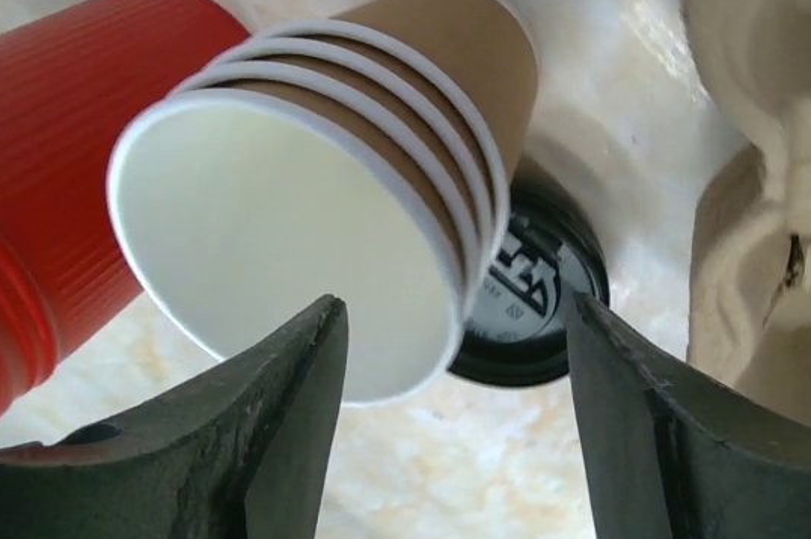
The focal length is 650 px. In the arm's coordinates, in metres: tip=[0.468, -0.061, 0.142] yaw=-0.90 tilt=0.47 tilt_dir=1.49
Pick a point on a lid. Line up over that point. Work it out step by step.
Lid: pixel (532, 286)
Going straight down, the gripper lands at: (456, 304)
Error right in the picture ~ -0.007 m (as if seen from straight overhead; perspective puts the point's pixel right of the landing spot)
Error up in the picture ~ -0.071 m (as if seen from straight overhead; perspective puts the point's pixel above the landing spot)
Picture right, in the arm's axes = (cos(yaw), sin(yaw)) = (cos(-0.90), sin(-0.90)) = (0.622, -0.783)
Picture up, in the arm's axes = (-sin(yaw), cos(yaw)) = (0.783, 0.622)
Move = error right * picture right + error up * picture up = -0.007 * (0.622, -0.783) + (-0.071) * (0.783, 0.622) = (-0.060, -0.039) m
Goal = tip + move = (0.468, -0.061) + (-0.060, -0.039) = (0.408, -0.100) m
Distance to move = sqrt((-0.060)**2 + (-0.039)**2) = 0.072 m
Lined up already (within 0.02 m)? 0.072 >= 0.02, so no
